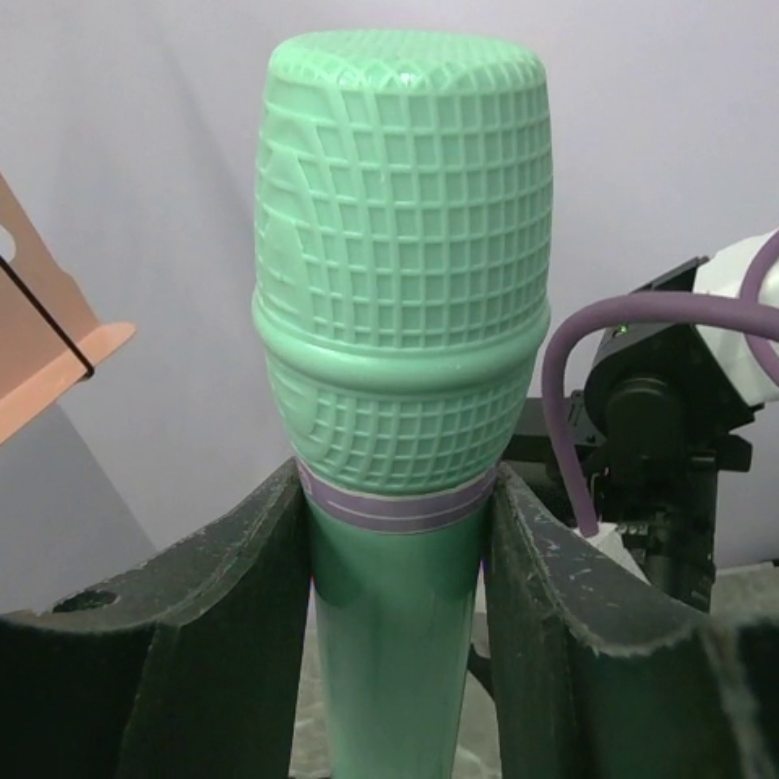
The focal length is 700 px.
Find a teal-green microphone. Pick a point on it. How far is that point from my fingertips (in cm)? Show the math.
Where the fingertips would meet: pixel (404, 476), depth ≈ 14.9 cm
Teal-green microphone: pixel (403, 137), depth ≈ 7.9 cm
Forward = object depth − fingertip depth = 7.9 − 14.9 = -7.0 cm
Right of the fingertips ≈ 0.3 cm
Down from the fingertips ≈ -4.6 cm
Straight-line distance = √(forward² + right² + down²) = √((-7.0)² + 0.3² + (-4.6)²) = 8.4 cm
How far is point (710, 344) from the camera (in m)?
0.288
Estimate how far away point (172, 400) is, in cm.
67.8
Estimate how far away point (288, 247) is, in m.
0.089
